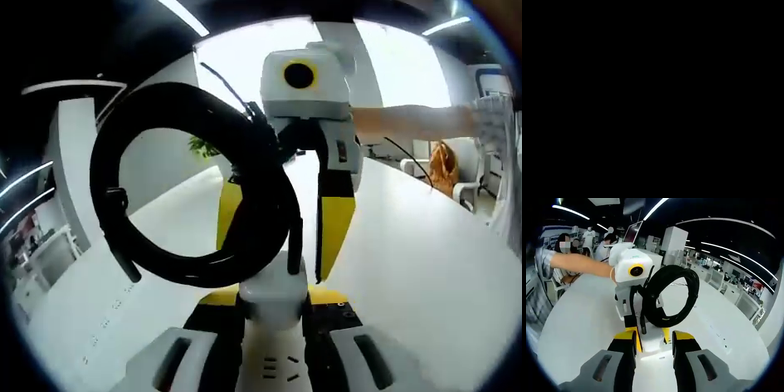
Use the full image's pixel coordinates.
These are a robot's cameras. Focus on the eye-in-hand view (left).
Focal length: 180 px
### Ranking point (x=175, y=160) and point (x=337, y=123) by distance from the camera, which comes out farther?
Point (x=175, y=160).

### Ranking the white charger at (x=272, y=298) and the desk at (x=410, y=263) by distance from the camera, which comes out farther?
The desk.

### Ranking point (x=217, y=260) and point (x=121, y=164) by distance from the camera, which comes out farther?
Point (x=121, y=164).

